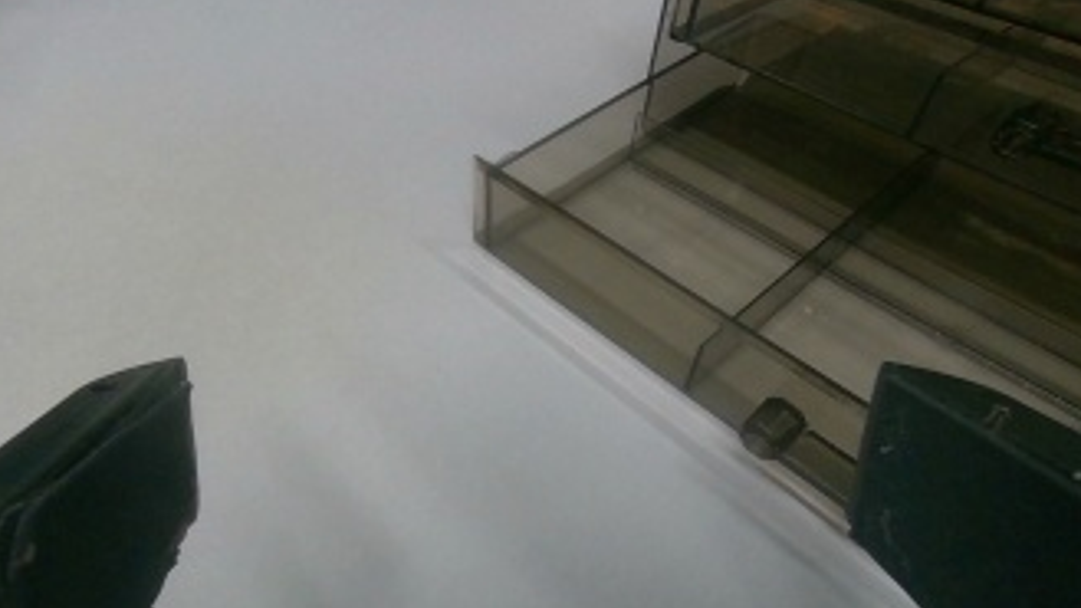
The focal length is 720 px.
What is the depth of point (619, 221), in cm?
22.0
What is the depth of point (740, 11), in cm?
20.6
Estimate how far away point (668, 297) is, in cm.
16.4
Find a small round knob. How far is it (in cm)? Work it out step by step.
Location: (773, 425)
Edges: (749, 451), (794, 406)
Span in pixels = √((794 − 749)² + (451 − 406)²) = 64 px
Real span ≈ 1.3 cm
Distance = focal length × real span / span in pixels = 720 × 1.3 / 64 = 14.6 cm
